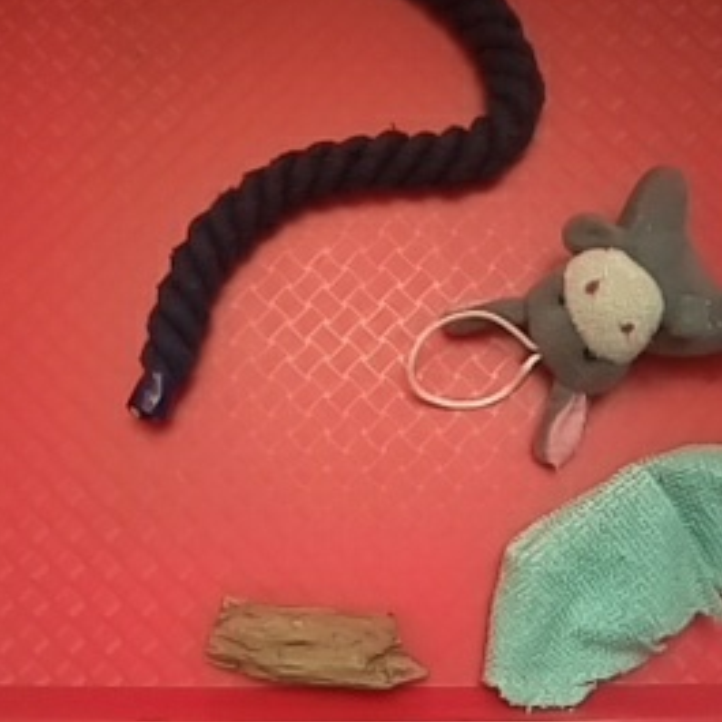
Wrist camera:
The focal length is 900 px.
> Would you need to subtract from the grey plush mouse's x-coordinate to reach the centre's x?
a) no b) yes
b
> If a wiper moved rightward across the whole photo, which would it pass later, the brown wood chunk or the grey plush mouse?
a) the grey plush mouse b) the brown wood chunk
a
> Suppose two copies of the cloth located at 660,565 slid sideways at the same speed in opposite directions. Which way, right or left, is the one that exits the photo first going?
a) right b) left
a
